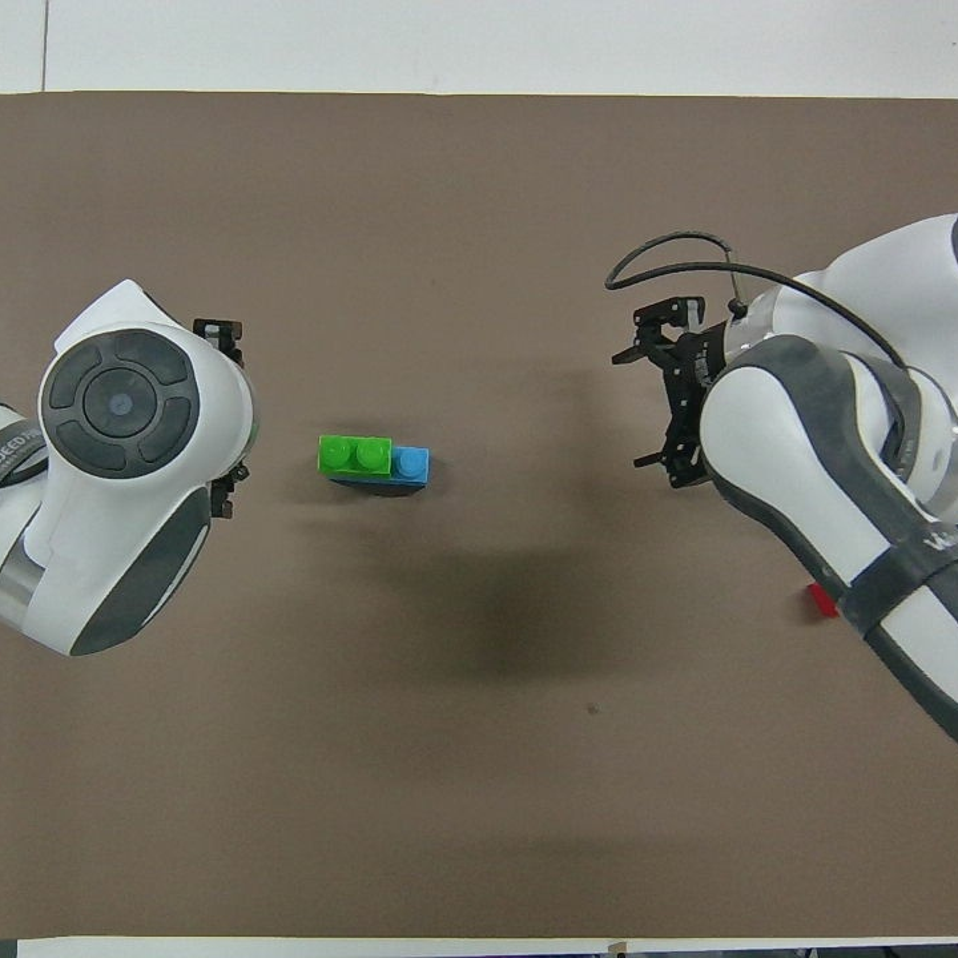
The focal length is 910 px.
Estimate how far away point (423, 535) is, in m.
0.852
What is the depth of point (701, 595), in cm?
84.4
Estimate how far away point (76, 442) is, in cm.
40.4
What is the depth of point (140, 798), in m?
0.823
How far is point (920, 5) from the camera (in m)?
0.914
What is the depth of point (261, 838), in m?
0.817
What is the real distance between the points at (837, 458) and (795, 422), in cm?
2.9
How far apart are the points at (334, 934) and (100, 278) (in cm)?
64.8
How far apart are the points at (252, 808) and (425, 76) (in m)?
0.718
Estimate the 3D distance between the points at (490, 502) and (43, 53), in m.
0.630
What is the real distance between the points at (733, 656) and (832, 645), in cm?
9.2
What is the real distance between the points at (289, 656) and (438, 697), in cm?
14.3
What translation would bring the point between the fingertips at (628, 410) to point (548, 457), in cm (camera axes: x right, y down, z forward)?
-6.3, 4.0, 5.3
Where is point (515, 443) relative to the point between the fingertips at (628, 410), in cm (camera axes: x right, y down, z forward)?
-9.5, 2.7, 5.2
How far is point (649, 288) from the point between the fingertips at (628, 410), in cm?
14.7
